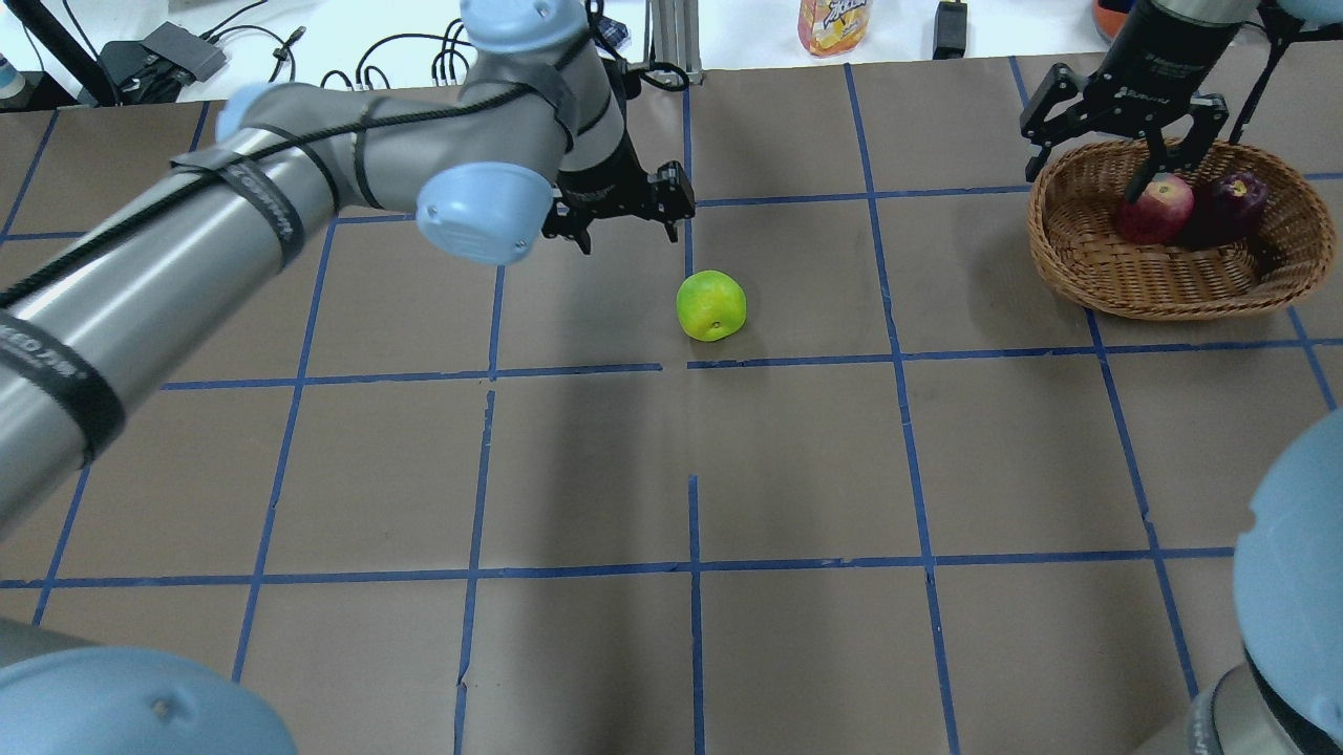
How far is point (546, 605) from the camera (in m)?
0.775
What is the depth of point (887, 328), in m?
0.892
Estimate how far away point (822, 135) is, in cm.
101.4
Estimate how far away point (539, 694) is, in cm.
74.2
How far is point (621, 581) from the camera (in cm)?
78.0
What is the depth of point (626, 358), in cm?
89.6
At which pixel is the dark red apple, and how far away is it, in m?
(1229, 212), 0.834 m
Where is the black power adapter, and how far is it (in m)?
(950, 16), 1.184 m
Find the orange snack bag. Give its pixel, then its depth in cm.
(826, 27), 113.9 cm
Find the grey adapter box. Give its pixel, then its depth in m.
(198, 56), 1.231 m
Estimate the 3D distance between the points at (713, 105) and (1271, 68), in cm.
79.4
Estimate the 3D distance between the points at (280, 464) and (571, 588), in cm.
38.3
